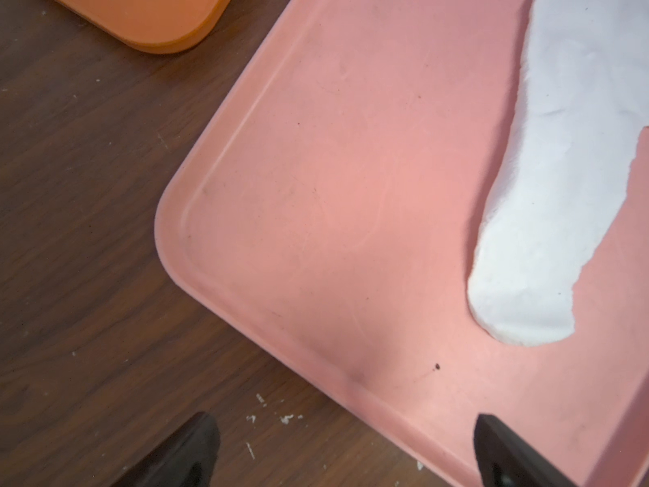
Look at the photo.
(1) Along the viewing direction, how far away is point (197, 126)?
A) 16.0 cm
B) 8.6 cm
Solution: A
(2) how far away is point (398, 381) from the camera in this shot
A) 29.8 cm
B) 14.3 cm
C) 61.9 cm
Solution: B
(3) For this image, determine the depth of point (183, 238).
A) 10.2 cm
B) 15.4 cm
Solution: B
